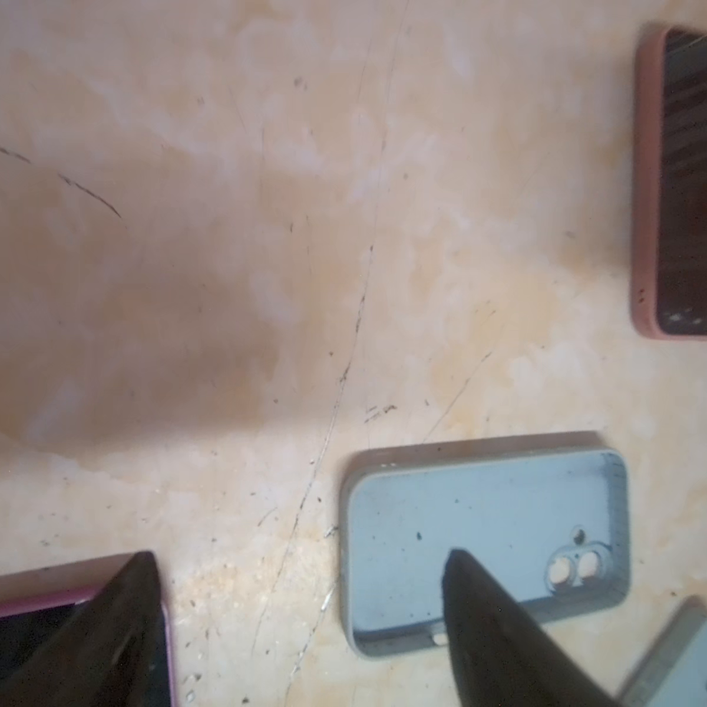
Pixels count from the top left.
Aligning the TCP with the phone seen at (699,99) requires a shift to the right.
The remaining forward travel before the fingers are even with the phone seen at (699,99) is 17.1 cm.
According to the wrist camera, the phone seen at (699,99) sits relative to the claw's center line at 10.4 cm up.
